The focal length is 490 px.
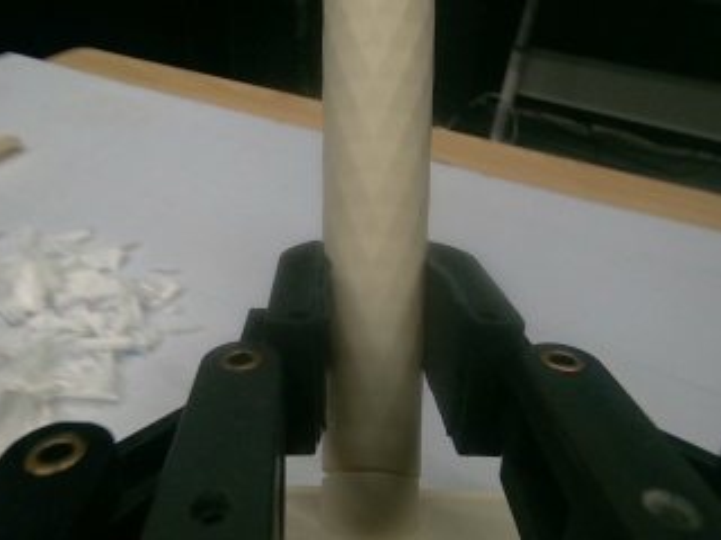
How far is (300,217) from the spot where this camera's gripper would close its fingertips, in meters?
0.254

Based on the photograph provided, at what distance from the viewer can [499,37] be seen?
5.043ft

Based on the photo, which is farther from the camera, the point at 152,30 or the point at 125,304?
the point at 152,30

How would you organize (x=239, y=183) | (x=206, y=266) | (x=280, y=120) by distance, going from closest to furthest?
(x=206, y=266)
(x=239, y=183)
(x=280, y=120)

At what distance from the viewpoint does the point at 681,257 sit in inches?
13.57

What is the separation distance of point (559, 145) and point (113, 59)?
148.2cm

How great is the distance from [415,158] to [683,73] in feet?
5.537

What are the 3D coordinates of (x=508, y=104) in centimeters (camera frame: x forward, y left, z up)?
(159.0, -46.9, 52.9)

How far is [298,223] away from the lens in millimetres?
351

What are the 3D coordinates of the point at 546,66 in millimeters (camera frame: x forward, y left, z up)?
(1508, -560, 617)

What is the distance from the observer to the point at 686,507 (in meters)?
0.051

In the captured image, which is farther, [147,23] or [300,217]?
[147,23]

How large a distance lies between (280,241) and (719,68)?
1.569 metres

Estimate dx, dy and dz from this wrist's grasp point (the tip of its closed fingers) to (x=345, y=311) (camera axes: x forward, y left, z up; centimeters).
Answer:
(-1.7, 0.5, 0.0)

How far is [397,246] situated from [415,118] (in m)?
0.024

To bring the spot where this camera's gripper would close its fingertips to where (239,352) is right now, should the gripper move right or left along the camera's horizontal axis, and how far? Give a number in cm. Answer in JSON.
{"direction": "left", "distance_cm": 2.1}

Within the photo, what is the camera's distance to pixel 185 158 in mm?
410

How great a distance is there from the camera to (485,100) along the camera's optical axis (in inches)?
63.70

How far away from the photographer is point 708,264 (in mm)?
341

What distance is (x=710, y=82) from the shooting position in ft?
4.640

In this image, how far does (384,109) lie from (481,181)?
0.328 meters

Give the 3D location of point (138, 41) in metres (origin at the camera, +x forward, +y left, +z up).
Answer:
(1.213, 0.568, 0.585)

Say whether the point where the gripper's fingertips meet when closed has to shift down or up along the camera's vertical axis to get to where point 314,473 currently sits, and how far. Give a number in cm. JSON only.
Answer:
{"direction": "down", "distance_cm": 8.4}

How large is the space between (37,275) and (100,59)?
1.415 ft

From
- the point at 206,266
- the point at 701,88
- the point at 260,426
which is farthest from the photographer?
the point at 701,88

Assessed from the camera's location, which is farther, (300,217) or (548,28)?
(548,28)

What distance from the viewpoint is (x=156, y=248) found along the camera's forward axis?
12.79 inches
